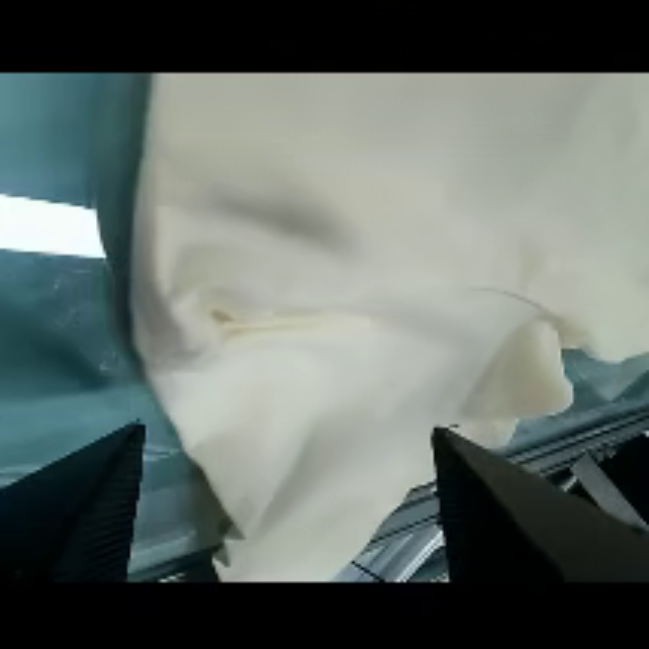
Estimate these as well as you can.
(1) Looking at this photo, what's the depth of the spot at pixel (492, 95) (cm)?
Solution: The distance between the lens and the spot at pixel (492, 95) is 19.8 cm.
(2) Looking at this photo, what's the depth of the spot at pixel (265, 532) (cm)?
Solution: The distance between the lens and the spot at pixel (265, 532) is 28.1 cm.
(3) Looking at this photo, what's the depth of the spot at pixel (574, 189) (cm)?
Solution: The distance between the lens and the spot at pixel (574, 189) is 27.1 cm.
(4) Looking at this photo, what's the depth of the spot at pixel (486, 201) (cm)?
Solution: The distance between the lens and the spot at pixel (486, 201) is 23.6 cm.
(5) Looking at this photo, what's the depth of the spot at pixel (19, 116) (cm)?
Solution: The distance between the lens and the spot at pixel (19, 116) is 11.7 cm.
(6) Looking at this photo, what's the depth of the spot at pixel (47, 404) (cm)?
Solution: The distance between the lens and the spot at pixel (47, 404) is 16.8 cm.
